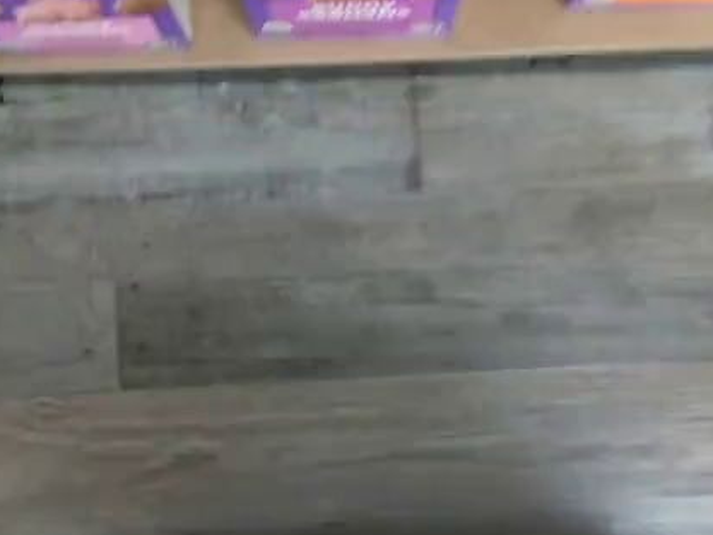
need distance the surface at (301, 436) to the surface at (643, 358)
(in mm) Just about 266 mm.
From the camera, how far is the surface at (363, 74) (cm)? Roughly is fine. I'd say 81 cm.
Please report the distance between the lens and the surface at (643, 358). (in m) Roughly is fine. It's 0.78 m away.
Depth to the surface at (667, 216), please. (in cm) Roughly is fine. That's 80 cm.
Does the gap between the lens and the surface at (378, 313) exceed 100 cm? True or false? false
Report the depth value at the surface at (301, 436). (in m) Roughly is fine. 0.78 m.
